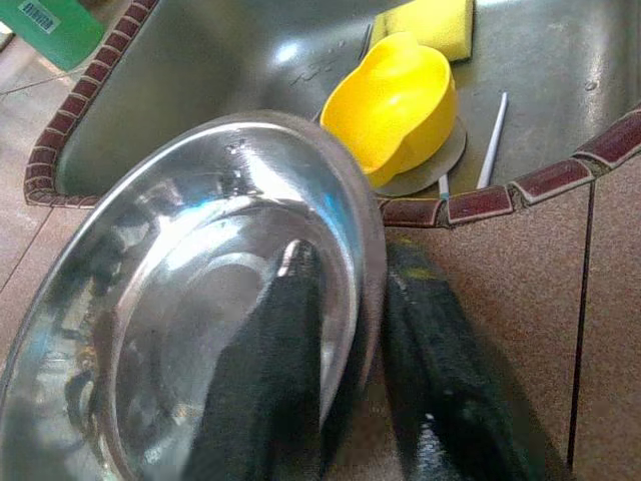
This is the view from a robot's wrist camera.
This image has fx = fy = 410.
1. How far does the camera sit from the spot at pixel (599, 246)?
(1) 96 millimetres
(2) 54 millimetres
(1)
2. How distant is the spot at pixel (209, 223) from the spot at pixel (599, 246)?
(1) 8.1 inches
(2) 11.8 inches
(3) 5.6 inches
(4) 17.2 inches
(3)
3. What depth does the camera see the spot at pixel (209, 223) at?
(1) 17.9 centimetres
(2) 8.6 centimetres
(1)
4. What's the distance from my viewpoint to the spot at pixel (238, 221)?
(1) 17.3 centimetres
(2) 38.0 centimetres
(1)
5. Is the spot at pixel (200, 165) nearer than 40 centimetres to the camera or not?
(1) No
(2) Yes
(2)
